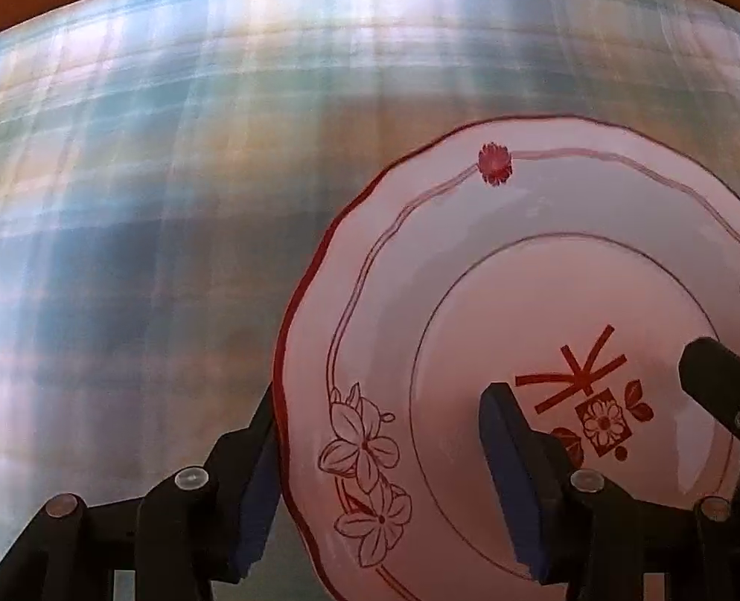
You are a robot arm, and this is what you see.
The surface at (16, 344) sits 5.4 in from the camera.
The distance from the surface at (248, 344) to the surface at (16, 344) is 3.9 in.
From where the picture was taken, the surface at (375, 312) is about 4.2 in away.
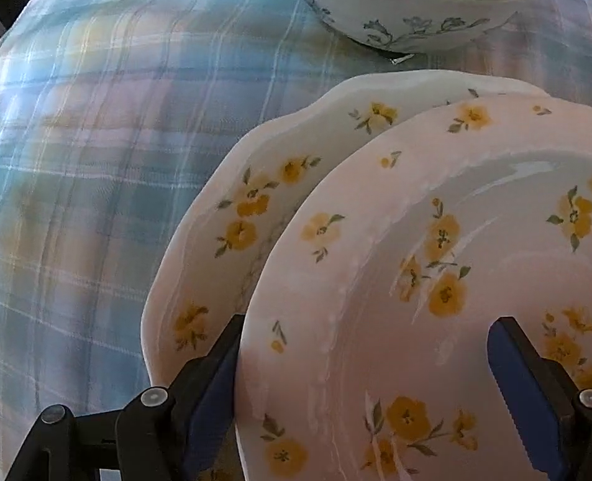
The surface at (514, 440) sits 3.9 in from the camera.
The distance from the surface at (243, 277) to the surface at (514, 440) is 4.2 in.
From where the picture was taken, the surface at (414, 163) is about 4.1 in away.
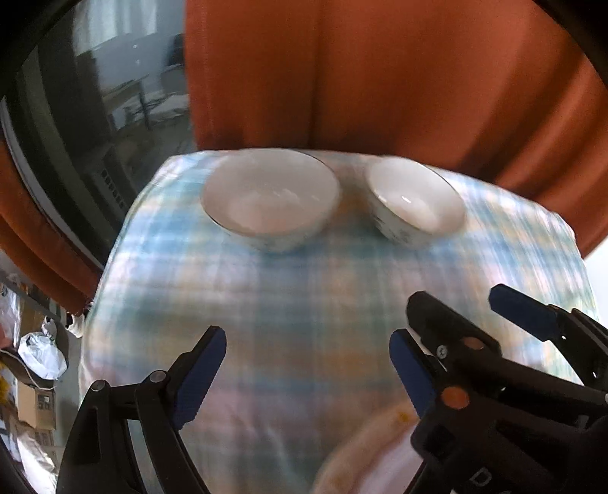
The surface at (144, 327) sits 7.0 in from the camera.
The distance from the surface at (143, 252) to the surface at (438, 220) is 13.8 in.
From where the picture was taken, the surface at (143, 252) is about 8.7 in away.
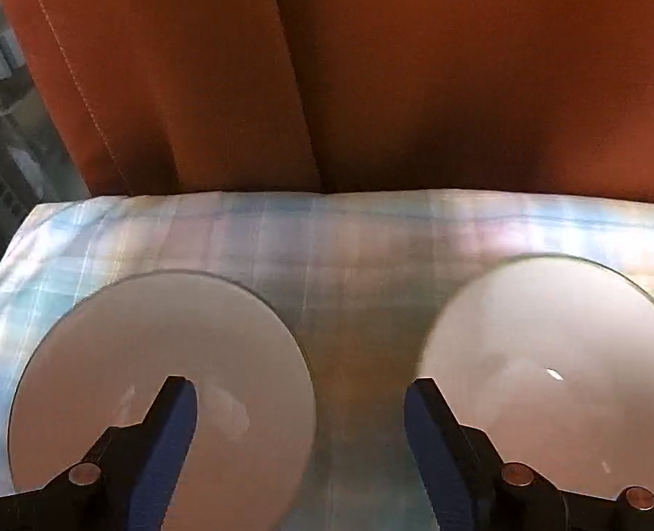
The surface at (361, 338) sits 8.9 in from the camera.
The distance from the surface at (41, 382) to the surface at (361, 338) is 6.1 in.
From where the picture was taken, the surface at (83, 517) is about 2.4 in away.
